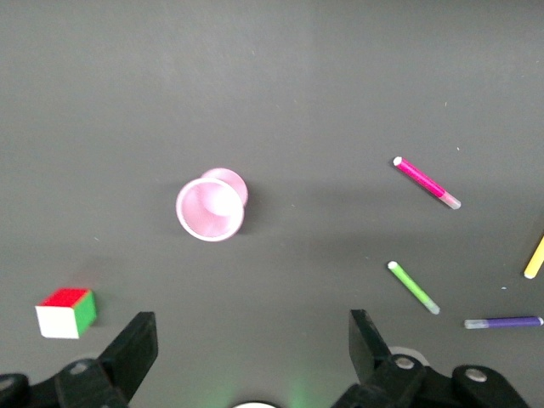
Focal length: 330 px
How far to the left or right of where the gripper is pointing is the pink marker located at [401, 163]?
8.2in to the right.
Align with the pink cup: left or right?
Left.
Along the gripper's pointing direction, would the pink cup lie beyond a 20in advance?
No.
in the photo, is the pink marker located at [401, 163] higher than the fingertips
Yes.
